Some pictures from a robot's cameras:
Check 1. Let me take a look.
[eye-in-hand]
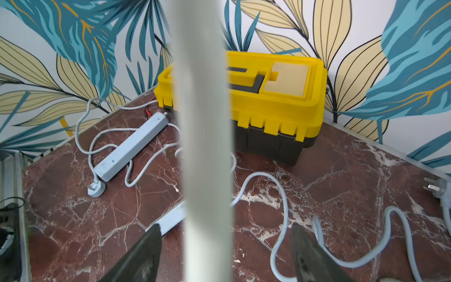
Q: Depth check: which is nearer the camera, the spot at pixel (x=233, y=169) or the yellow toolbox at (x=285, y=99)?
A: yellow toolbox at (x=285, y=99)
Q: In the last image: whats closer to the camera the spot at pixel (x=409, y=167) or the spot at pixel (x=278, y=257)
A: spot at pixel (x=278, y=257)
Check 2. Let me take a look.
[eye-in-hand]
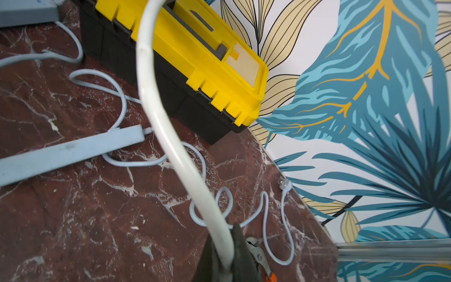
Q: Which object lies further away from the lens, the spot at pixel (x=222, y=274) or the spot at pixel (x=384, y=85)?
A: spot at pixel (x=384, y=85)
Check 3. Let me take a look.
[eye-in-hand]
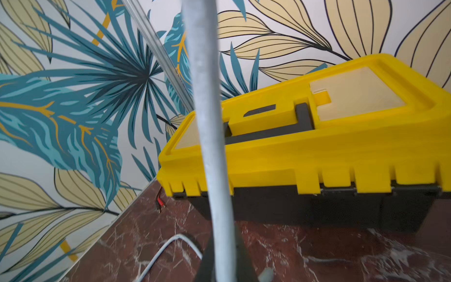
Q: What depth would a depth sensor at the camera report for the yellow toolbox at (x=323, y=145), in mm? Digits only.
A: 161
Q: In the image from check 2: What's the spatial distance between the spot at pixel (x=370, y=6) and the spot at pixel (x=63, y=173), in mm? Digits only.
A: 614
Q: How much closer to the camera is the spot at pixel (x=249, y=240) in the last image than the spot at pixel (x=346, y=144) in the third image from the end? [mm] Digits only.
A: 121
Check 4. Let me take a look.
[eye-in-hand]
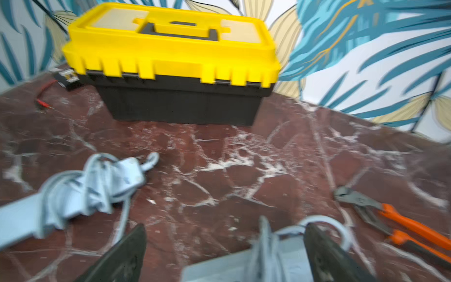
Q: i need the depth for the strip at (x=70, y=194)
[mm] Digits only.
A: 228
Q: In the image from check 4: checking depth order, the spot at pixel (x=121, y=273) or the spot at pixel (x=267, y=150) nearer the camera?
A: spot at pixel (x=121, y=273)
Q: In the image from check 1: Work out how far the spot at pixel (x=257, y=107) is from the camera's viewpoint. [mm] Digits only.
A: 293
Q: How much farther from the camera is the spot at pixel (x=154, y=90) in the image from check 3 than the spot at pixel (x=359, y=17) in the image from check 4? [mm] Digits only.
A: 248
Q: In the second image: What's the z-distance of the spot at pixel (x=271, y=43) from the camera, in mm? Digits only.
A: 445
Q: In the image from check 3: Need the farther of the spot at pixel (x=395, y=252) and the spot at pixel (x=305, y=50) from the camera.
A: spot at pixel (x=305, y=50)
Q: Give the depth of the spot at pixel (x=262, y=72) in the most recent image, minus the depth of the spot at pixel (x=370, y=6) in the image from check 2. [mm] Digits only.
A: -46
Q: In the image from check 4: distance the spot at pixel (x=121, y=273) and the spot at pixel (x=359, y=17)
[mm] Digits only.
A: 564
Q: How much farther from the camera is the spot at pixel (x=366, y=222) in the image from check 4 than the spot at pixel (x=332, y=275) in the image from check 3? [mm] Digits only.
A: 80
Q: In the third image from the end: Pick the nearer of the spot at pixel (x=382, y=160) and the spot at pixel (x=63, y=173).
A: spot at pixel (x=63, y=173)
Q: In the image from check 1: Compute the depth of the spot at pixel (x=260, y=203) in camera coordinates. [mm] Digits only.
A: 358
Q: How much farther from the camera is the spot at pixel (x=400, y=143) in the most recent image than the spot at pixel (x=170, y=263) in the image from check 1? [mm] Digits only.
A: 126
